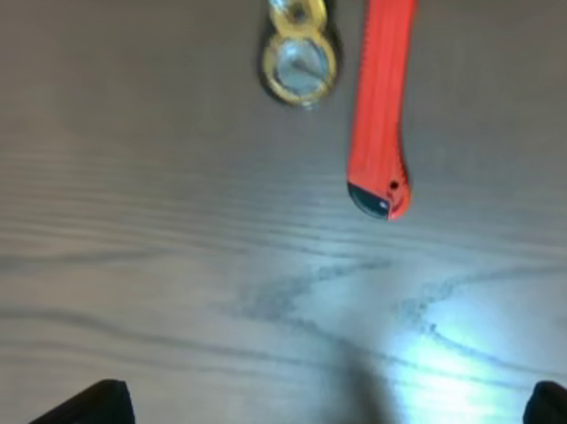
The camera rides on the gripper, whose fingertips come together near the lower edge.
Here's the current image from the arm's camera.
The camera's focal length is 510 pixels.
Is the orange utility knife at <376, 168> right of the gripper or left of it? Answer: right
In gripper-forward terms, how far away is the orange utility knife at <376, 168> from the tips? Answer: 201 millimeters
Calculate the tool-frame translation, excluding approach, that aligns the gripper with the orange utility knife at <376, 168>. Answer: 31 millimeters right and 23 millimeters down
